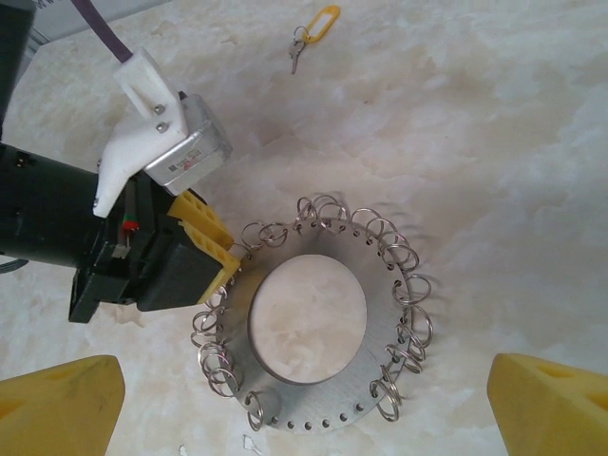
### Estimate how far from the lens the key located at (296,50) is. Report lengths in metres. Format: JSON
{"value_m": 0.365}

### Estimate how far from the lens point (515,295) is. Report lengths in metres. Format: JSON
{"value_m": 0.202}

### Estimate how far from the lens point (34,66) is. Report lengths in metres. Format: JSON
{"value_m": 0.675}

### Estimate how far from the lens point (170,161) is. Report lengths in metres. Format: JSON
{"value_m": 0.185}

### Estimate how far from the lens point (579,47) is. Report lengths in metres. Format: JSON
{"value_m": 0.242}

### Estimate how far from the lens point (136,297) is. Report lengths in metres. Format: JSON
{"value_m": 0.221}

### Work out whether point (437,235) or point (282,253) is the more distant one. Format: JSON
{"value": "point (282,253)"}

